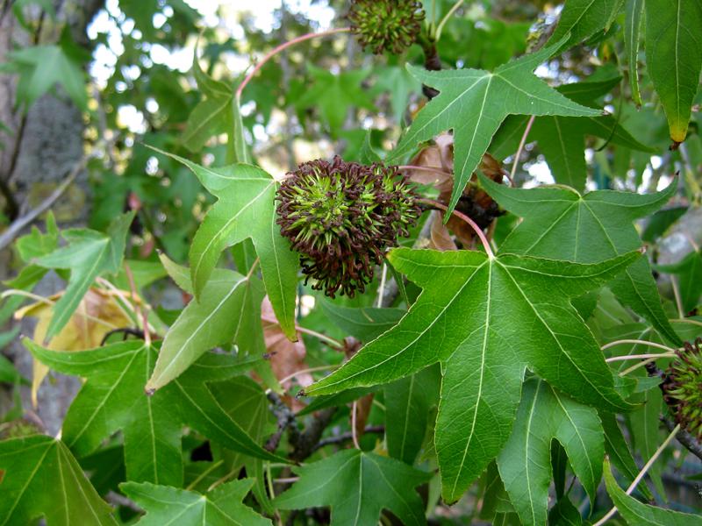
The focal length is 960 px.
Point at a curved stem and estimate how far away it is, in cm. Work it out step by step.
Position in the image: (282, 48)
Edge pixels: (236, 89), (349, 27)
Apparent span = √((349 - 236)² + (89 - 27)²) = 129 px
Physical span ≈ 4.2 cm
Depth = focal length × physical span / apparent span = 960 × 4.2 / 129 = 31.3 cm
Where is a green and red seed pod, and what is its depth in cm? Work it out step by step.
Position in the image: (345, 219)
Edge pixels: (301, 263), (396, 168)
Apparent span = √((396 - 301)² + (263 - 168)²) = 134 px
Physical span ≈ 3.3 cm
Depth = focal length × physical span / apparent span = 960 × 3.3 / 134 = 23.6 cm
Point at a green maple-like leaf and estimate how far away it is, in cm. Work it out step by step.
Position in the image: (487, 345)
Edge pixels: (308, 393), (637, 253)
Apparent span = √((637 - 308)² + (393 - 253)²) = 358 px
Physical span ≈ 8.6 cm
Depth = focal length × physical span / apparent span = 960 × 8.6 / 358 = 23.1 cm
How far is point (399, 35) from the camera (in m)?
0.295
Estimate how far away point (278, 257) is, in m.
0.246
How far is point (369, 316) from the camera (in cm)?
26.5
